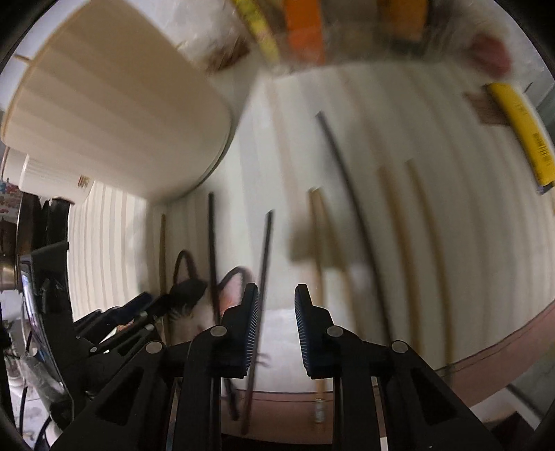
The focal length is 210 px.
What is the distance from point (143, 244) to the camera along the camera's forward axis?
205 mm

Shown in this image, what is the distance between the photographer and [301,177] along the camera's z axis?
6.85 inches

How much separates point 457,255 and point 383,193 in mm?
84

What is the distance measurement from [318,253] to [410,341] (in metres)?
0.109

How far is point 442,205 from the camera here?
136mm

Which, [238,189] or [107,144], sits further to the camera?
[238,189]

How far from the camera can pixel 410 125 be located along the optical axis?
0.150 m

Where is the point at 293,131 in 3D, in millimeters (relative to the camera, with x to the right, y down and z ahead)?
(16, -95, 181)

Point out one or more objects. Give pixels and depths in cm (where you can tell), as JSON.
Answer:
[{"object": "big cream utensil holder", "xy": [114, 103], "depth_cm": 8.8}, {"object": "pan", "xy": [25, 222]}]

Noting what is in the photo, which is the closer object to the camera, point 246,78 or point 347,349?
point 347,349

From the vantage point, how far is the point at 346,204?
16.0 cm

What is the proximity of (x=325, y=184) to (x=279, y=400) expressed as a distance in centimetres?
19.0

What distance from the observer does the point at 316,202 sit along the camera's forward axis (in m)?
0.168

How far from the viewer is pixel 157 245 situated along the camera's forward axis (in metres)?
0.200

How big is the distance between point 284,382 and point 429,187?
0.205 m

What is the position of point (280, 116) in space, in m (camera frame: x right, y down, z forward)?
(0.004, -0.116, 0.187)

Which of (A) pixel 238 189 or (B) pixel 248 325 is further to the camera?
(A) pixel 238 189

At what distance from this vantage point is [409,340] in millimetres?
133
